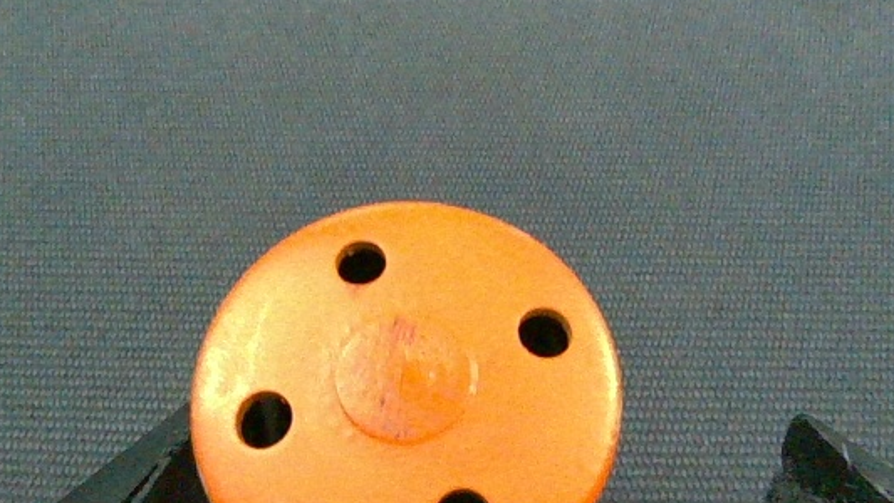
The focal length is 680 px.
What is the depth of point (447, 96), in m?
0.20
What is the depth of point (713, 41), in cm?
21.7
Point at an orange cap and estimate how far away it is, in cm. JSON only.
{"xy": [406, 426], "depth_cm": 7.1}
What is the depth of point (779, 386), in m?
0.15
